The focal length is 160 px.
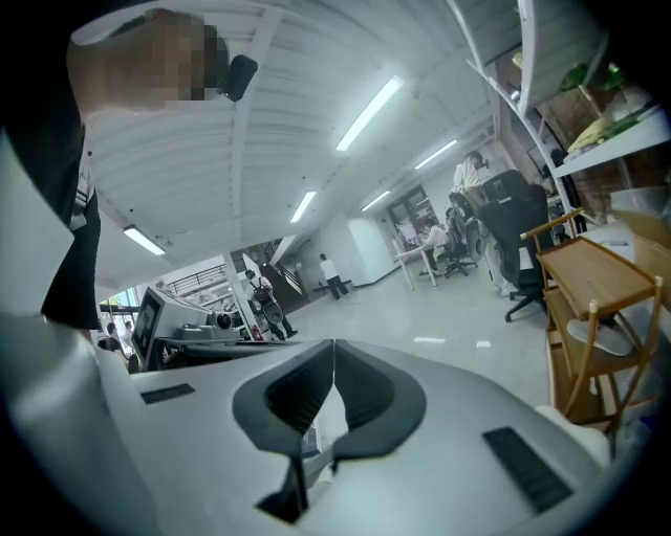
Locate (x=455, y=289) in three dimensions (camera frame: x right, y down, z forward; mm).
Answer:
(1779, 353, 2027)

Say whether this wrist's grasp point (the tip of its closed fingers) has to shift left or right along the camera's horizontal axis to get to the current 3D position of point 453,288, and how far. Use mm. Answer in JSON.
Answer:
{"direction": "right", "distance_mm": 1801}

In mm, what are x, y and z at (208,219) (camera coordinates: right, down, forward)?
(-2469, -898, 2476)

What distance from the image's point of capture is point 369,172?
3.467m

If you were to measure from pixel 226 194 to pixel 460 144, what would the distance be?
538.8 cm

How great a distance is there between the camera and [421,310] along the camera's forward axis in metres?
2.003

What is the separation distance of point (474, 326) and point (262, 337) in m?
3.890

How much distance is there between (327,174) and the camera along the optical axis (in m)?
2.967

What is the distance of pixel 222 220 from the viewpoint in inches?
105.28

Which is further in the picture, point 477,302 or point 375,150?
point 375,150

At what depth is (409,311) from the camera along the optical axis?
2.154 meters

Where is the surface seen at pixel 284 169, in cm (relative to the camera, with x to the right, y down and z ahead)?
(-87.5, -163.4, 234.3)

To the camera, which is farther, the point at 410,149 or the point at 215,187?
the point at 410,149

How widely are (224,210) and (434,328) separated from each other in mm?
3792

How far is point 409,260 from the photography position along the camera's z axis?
5.408 metres

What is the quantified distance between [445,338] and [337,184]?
142.23 inches

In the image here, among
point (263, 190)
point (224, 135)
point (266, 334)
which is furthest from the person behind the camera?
point (266, 334)

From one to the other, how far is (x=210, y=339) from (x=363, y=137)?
3.151m

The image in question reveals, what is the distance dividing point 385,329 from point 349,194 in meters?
3.669

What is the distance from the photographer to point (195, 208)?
207.4 cm

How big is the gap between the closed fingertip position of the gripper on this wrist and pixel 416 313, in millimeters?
2267

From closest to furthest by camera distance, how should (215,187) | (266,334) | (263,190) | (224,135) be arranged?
(224,135) → (215,187) → (263,190) → (266,334)

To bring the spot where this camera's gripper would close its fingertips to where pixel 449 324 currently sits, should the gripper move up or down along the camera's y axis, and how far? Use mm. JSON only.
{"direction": "down", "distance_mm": 562}

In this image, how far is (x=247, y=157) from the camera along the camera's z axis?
5.802 feet

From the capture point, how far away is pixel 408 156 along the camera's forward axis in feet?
10.613

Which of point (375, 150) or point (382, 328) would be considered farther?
point (375, 150)

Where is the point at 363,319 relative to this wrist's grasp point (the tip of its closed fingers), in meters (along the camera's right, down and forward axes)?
(0.467, 0.881, 2.523)
